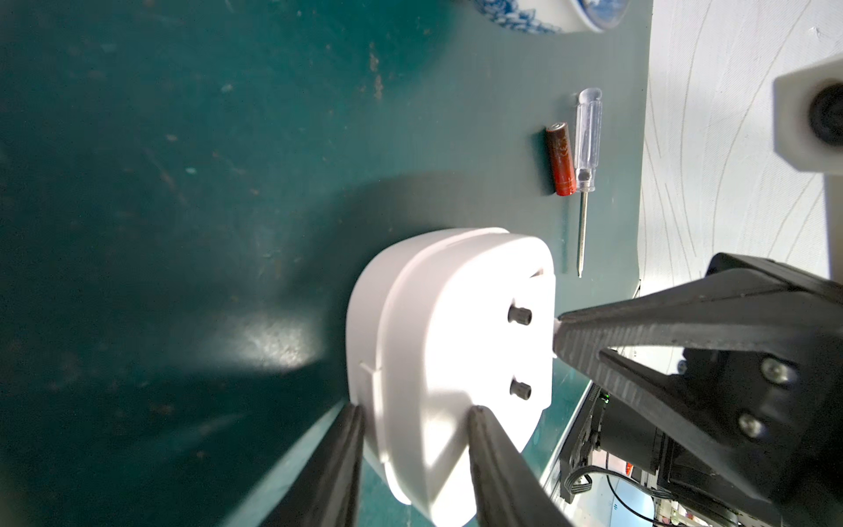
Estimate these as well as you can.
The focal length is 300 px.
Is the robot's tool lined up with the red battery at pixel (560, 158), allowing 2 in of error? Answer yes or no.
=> No.
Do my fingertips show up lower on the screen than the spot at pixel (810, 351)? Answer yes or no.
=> Yes.
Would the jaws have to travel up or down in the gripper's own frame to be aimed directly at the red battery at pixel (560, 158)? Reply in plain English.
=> To aim directly at the red battery at pixel (560, 158), the end effector must shift, in its own frame, up.
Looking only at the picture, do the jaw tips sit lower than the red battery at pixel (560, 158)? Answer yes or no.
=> Yes.
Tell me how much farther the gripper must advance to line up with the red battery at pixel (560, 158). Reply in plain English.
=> Counting only the direction the gripper points, the red battery at pixel (560, 158) is ahead of the jaw tips by 14.4 cm.
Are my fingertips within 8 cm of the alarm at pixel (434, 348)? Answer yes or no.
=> Yes.
